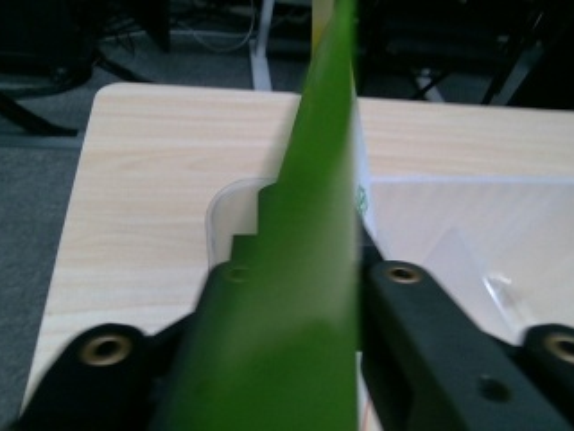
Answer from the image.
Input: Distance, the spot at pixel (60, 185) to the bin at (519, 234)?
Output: about 108.5 centimetres
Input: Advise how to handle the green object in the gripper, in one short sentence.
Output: Keep a gentle, steady grip on it so that it doesn't slip or get crushed.
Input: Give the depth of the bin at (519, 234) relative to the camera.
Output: about 25.5 centimetres
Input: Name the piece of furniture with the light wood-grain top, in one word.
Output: Table
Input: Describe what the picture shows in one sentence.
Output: A black gripper holds a blurry green and white object in front of a clear plastic bin on a light wooden table, with a dark carpeted floor behind.
